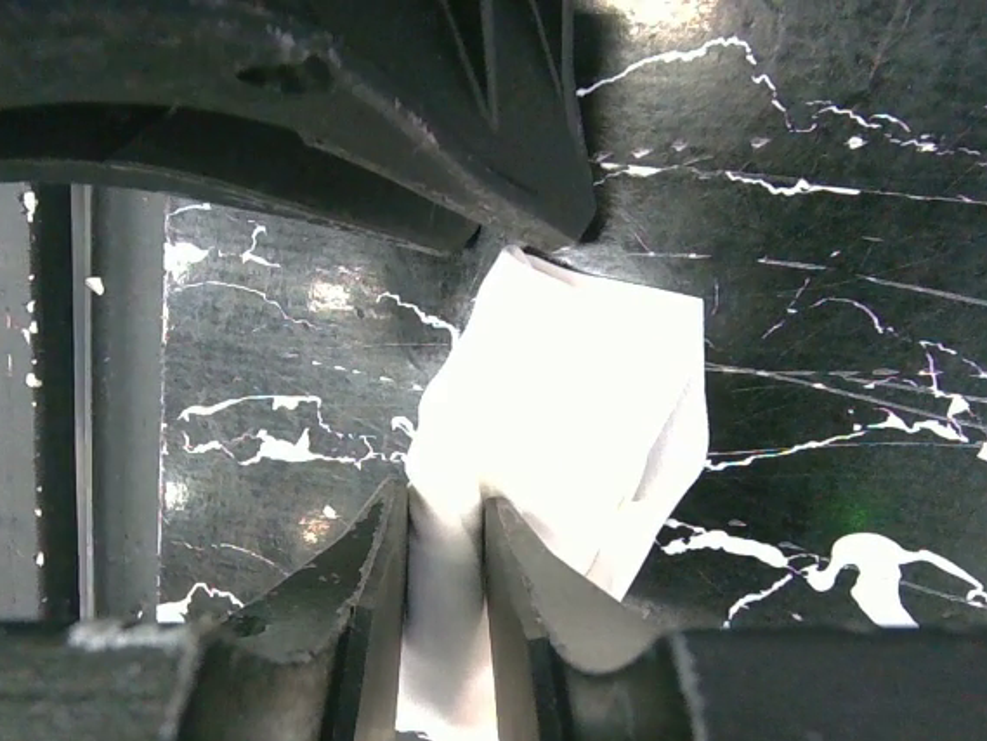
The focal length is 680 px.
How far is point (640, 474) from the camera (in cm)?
13.9
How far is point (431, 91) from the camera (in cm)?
8.3
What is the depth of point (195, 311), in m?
0.178
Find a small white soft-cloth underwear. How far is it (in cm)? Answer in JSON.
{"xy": [561, 400], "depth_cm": 13.8}
